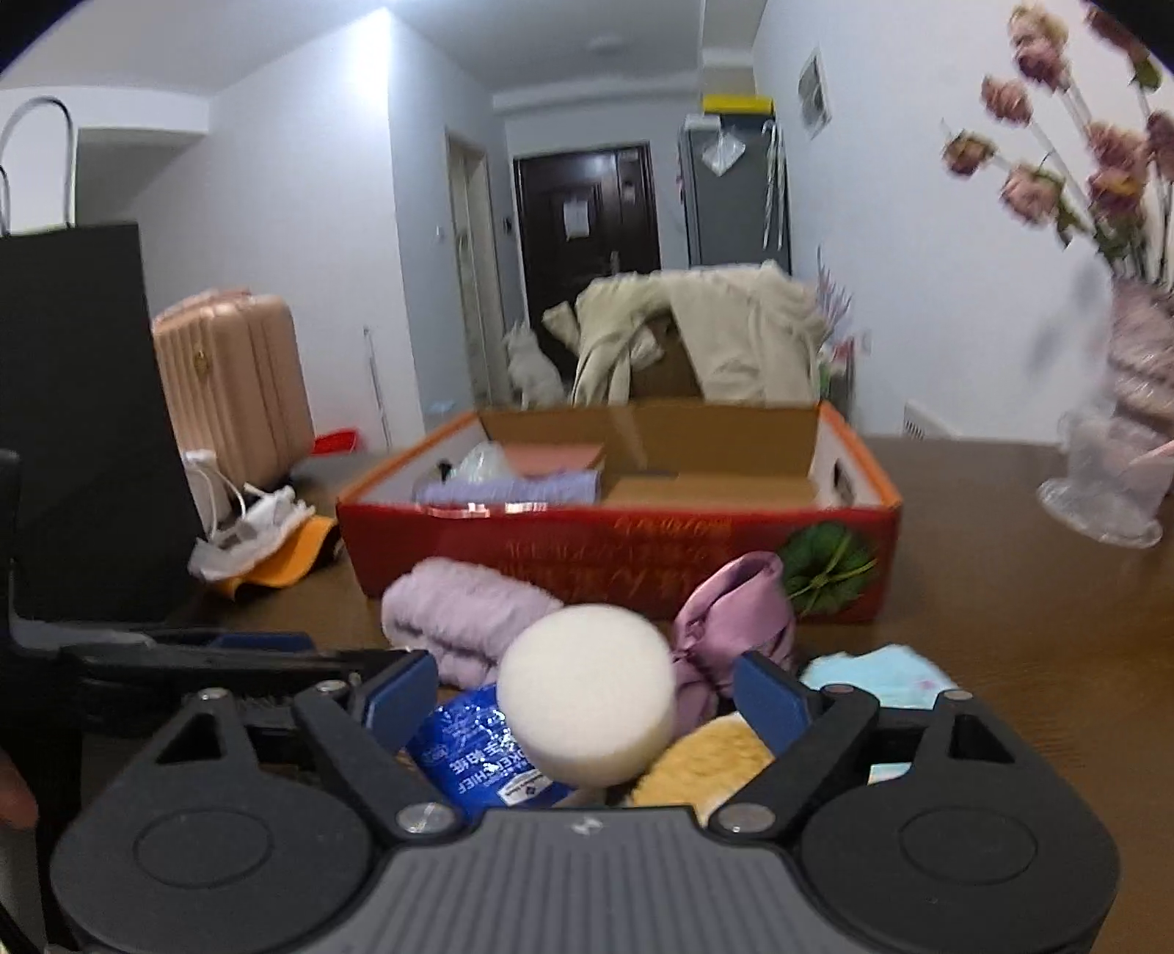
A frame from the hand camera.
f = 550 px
Q: Give your best guess for how wide the white foam cylinder is.
A: ~0.057m.
Q: Between the pink suitcase at x=226, y=349 and the white foam cylinder at x=585, y=684, how far is it?
A: ~0.537m.
Q: Tell me how far into the scene the pink suitcase sits, measured from the camera.
A: ~0.459m.
